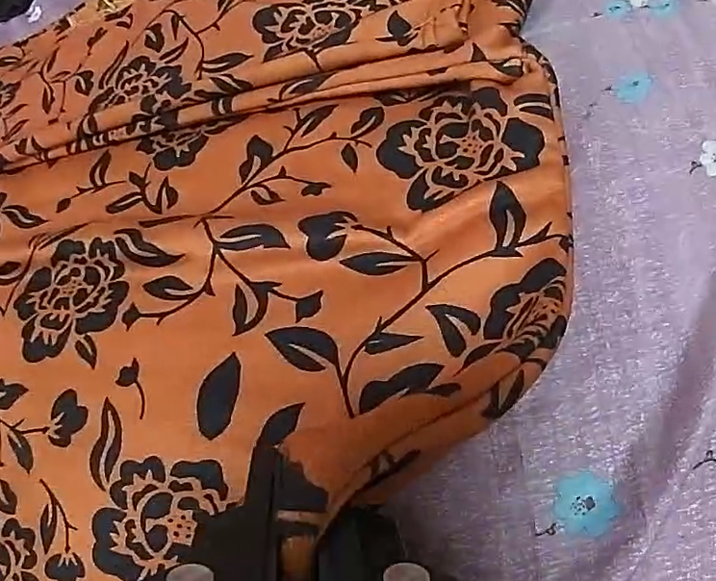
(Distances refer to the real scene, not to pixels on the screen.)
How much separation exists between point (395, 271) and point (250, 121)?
5.43 inches

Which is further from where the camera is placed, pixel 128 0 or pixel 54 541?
pixel 128 0

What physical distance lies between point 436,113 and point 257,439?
0.17 m

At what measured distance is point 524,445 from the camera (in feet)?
0.62

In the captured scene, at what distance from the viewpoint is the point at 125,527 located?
211 mm

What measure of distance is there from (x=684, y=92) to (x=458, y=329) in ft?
0.53

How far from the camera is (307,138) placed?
291mm

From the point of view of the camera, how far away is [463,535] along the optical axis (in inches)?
7.09

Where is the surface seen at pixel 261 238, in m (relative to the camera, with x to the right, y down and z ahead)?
(-0.041, -0.022, 0.248)

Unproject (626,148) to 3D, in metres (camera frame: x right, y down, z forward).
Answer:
(0.118, -0.061, 0.234)

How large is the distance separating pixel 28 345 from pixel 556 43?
314 millimetres

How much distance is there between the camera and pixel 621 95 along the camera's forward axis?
249 millimetres

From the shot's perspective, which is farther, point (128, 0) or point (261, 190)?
point (128, 0)

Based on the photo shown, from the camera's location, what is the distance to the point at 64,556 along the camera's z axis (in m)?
0.21

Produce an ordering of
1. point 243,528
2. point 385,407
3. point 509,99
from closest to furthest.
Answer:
point 243,528 < point 385,407 < point 509,99

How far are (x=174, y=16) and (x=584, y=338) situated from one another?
13.05 inches

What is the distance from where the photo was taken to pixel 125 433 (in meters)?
0.23

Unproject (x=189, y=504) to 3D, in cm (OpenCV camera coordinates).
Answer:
(-6.3, 8.2, 20.8)

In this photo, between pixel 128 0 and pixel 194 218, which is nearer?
pixel 194 218

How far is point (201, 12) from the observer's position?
35.2 centimetres

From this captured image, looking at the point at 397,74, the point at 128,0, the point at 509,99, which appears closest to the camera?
the point at 509,99

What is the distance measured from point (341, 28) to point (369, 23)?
1.8cm

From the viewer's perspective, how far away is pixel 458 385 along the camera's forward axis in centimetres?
20.1
